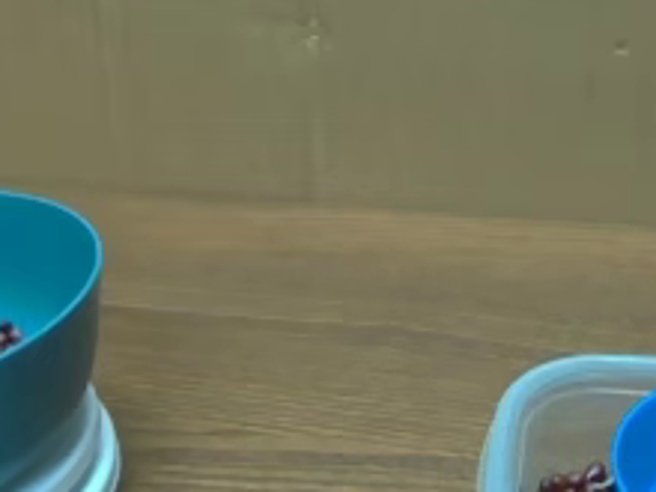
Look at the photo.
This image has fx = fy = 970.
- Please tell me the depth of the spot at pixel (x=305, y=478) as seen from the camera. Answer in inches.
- 15.8 inches
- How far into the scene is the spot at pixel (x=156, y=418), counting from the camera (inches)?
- 17.4 inches
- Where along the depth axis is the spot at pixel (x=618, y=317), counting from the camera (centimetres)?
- 51.1 centimetres
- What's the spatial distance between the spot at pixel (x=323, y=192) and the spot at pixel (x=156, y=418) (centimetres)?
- 25.6 centimetres
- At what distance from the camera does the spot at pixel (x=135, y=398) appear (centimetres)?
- 45.6 centimetres
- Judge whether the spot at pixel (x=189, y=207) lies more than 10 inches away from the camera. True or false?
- True
